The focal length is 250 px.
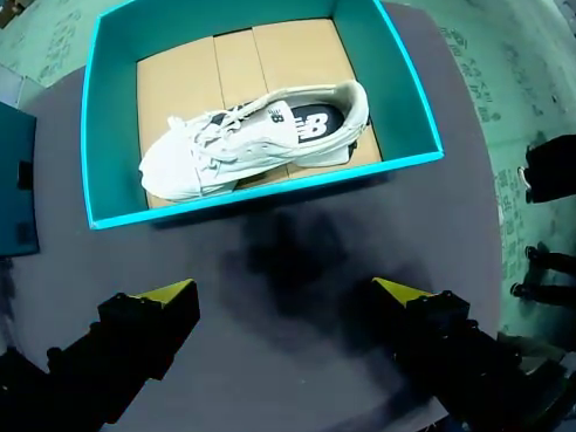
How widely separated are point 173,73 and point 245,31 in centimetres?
13.8

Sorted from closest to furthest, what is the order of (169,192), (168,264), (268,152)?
(268,152), (169,192), (168,264)

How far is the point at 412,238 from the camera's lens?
13.94 inches

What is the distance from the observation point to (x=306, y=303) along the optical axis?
0.35 m

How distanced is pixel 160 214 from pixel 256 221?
0.524 feet

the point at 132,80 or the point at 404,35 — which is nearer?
the point at 132,80

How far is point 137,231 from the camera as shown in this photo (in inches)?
13.04

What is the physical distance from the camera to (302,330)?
0.35 metres

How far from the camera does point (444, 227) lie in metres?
0.36

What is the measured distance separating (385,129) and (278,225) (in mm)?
198

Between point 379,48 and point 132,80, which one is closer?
point 379,48

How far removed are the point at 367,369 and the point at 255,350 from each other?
0.633 ft

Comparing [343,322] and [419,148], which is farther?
[343,322]

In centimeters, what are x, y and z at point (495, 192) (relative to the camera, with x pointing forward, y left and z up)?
(36.6, -41.5, 3.5)

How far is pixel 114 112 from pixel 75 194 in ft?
0.65

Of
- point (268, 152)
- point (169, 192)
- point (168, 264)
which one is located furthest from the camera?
point (168, 264)

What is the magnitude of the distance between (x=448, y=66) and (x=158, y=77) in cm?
54.7

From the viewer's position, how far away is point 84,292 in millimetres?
326

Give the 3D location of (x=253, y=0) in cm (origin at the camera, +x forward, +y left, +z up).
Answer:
(26.0, 5.0, 31.3)

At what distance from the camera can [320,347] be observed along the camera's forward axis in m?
0.35

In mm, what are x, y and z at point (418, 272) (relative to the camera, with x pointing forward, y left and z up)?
(356, -210, -94)

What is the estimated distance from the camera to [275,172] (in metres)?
0.33

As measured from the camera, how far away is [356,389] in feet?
1.16
